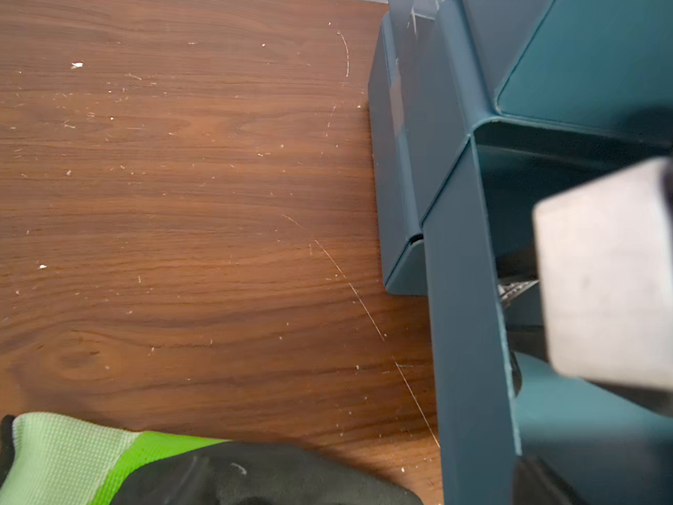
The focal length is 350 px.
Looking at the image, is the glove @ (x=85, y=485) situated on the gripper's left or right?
Left.

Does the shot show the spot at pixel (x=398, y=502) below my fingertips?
Yes.

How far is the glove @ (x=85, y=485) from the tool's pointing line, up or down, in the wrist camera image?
Down: 0.079 m.

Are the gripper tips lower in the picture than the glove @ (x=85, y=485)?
No.

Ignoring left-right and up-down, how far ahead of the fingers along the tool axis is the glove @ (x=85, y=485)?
Approximately 0.044 m.

